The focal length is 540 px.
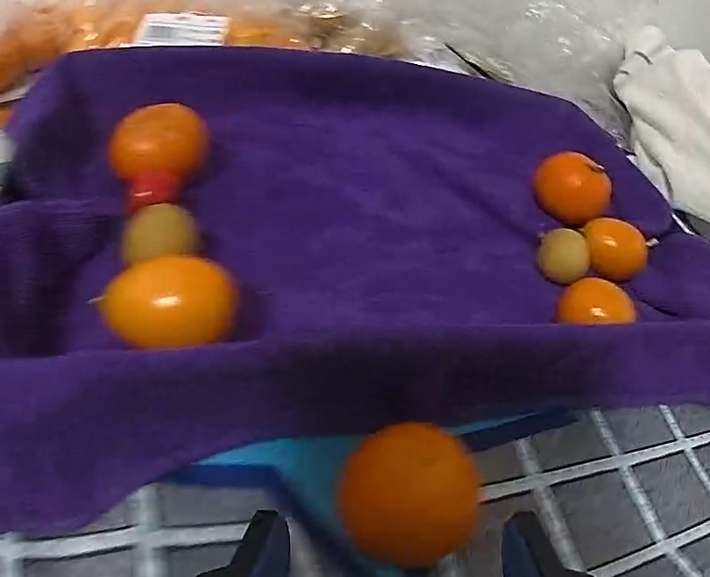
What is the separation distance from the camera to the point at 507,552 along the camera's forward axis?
0.325ft

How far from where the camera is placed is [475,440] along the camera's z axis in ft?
0.578

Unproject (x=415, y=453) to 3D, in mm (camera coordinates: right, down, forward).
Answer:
(16, 43, 136)

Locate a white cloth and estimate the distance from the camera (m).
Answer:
(694, 131), 0.339 m

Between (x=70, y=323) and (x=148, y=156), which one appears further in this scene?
(x=148, y=156)

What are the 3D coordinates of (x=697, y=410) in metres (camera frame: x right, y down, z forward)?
(0.162, 0.052, 0.213)

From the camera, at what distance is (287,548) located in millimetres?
103

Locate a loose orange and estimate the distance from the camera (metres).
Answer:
(409, 495), 0.128 metres

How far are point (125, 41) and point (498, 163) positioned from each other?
24.7 centimetres

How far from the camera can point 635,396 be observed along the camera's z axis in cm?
20.1

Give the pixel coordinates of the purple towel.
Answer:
(370,201)

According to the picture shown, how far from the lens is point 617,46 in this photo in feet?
1.445

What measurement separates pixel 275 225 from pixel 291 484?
111 mm

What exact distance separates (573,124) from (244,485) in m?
0.311

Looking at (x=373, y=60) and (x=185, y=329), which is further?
(x=373, y=60)

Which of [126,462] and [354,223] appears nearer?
[126,462]

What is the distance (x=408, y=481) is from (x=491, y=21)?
1.269 feet

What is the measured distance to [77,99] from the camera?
9.13 inches

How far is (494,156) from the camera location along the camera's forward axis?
316 mm

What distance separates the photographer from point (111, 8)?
0.987ft
